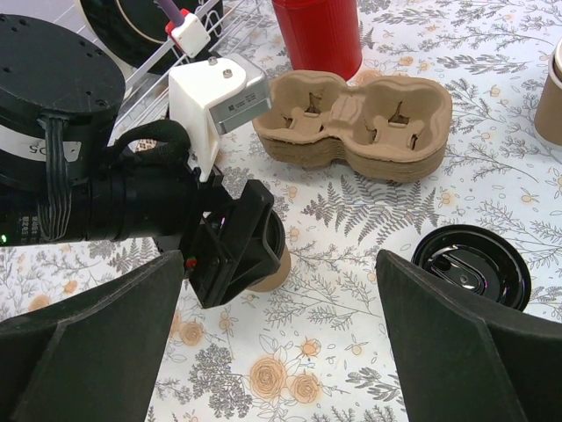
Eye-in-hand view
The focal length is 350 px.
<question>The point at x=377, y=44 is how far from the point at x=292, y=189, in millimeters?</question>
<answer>Straight line: 268 mm.</answer>
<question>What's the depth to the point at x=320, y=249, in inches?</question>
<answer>I'd estimate 15.9 in.</answer>
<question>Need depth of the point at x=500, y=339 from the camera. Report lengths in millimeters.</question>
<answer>The depth is 65 mm.</answer>
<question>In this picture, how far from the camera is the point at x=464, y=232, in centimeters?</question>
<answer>I'd say 29.8 cm.</answer>
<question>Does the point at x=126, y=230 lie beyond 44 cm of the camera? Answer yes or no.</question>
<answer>No.</answer>
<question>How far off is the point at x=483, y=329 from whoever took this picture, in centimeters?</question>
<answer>The point at x=483, y=329 sits about 7.1 cm away.</answer>
